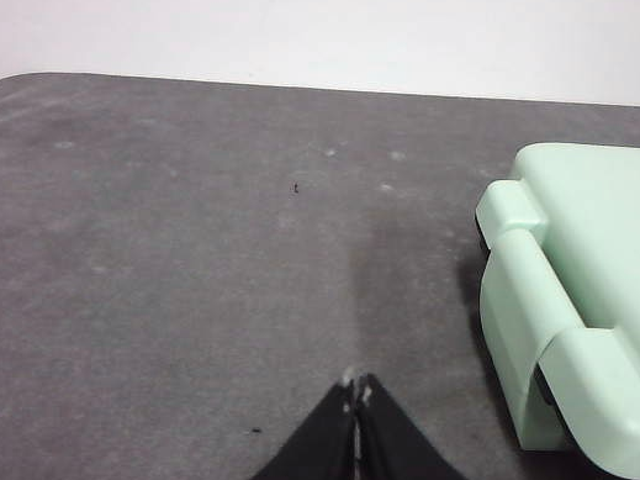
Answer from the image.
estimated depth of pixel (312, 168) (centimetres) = 49.6
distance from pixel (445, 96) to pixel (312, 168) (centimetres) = 28.2
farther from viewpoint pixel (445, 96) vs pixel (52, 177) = pixel (445, 96)
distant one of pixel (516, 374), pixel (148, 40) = pixel (148, 40)
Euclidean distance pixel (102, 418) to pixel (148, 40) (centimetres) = 52.2
